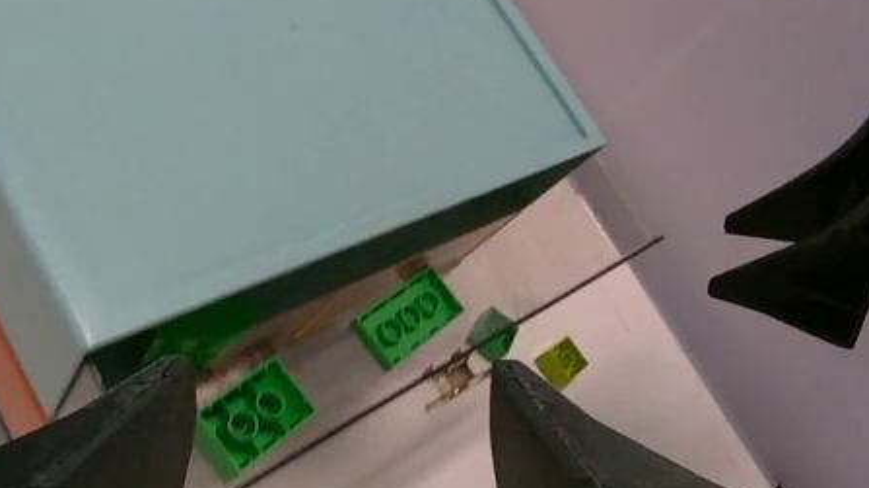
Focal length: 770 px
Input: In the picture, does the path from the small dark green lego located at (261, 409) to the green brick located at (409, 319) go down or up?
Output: up
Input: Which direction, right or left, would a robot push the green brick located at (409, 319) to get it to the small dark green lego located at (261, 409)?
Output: left
